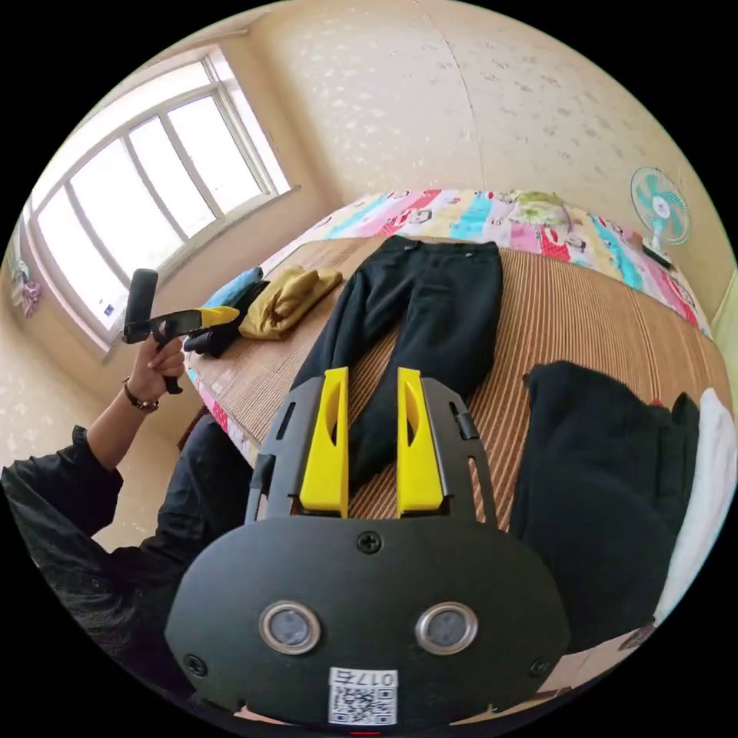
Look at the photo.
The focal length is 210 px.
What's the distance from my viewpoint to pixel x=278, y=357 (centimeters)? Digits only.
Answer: 45.2
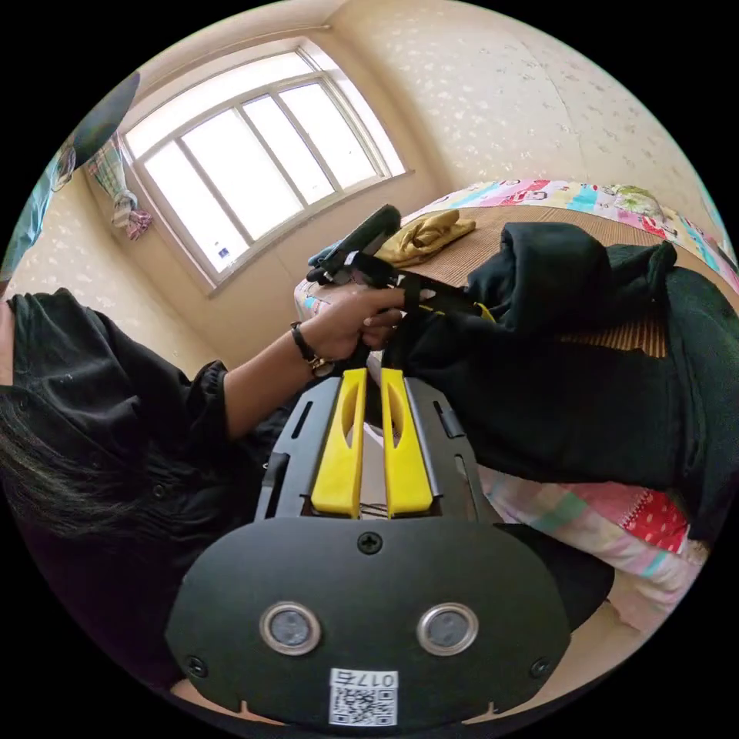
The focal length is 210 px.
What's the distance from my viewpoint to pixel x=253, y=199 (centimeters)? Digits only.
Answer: 101.2
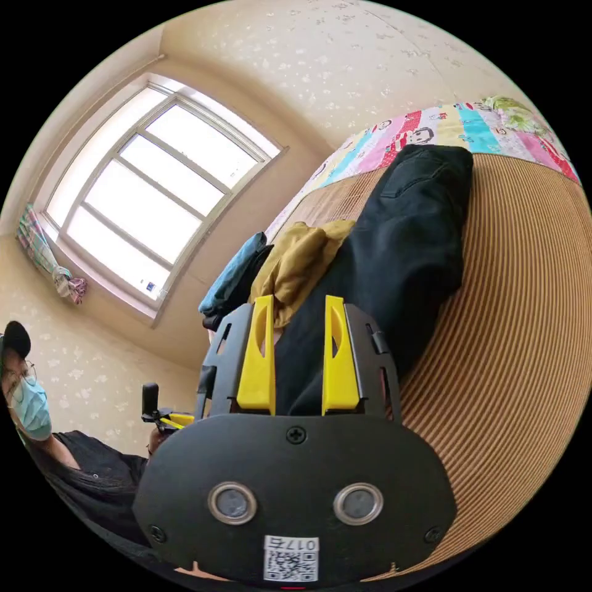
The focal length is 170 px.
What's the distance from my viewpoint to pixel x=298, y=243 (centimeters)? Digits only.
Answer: 27.6
